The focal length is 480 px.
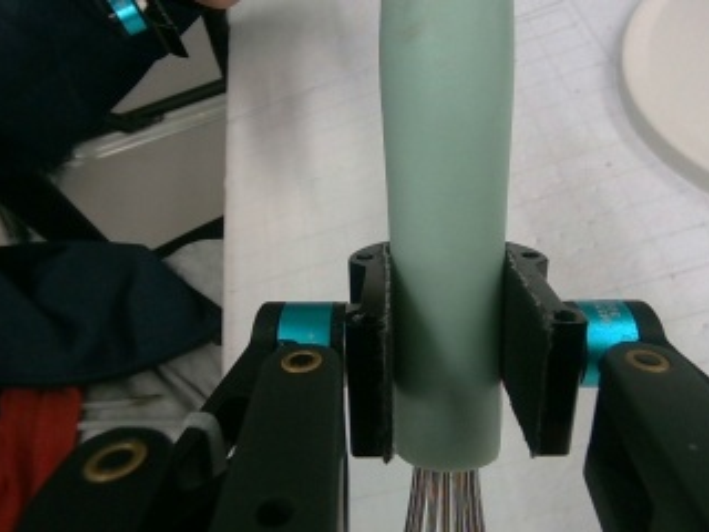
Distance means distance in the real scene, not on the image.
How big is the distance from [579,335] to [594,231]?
0.177 m

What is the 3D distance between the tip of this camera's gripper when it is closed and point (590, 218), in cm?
15.0

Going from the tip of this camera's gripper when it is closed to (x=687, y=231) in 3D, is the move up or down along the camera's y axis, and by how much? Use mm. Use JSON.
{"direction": "up", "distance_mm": 22}

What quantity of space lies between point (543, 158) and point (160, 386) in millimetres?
331

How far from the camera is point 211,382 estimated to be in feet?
1.325

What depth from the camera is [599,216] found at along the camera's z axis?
22.3cm

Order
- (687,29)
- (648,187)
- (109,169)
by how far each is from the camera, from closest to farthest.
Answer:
(648,187)
(687,29)
(109,169)

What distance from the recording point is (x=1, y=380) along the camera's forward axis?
33.5 cm

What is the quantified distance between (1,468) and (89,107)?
0.285 m

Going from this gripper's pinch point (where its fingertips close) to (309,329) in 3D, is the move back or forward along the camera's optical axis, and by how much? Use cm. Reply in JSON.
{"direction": "back", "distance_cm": 3.6}

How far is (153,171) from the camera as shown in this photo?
1375 millimetres

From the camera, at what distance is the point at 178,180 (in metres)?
1.321

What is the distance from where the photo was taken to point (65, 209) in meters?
0.571

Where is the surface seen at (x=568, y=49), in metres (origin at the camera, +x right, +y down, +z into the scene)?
(0.129, -0.131, 0.279)

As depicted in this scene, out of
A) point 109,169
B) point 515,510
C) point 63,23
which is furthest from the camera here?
point 109,169

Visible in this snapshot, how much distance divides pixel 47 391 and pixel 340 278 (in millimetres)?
241

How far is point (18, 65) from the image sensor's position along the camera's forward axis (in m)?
0.396

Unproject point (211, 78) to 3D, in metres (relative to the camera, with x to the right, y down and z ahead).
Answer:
(-0.433, -0.572, 1.505)

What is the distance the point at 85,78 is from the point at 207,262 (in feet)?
0.577

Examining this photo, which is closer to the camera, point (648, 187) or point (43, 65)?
point (648, 187)

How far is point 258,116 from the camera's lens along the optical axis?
1.120 ft

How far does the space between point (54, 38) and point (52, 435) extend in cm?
29.0

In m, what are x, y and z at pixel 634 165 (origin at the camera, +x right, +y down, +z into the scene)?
(0.140, -0.050, 0.229)

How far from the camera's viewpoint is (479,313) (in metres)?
0.081

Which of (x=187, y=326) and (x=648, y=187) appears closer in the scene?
(x=648, y=187)

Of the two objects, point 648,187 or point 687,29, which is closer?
point 648,187

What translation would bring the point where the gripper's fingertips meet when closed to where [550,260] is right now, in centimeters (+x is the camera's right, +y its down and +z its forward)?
(7.4, -0.9, 10.9)
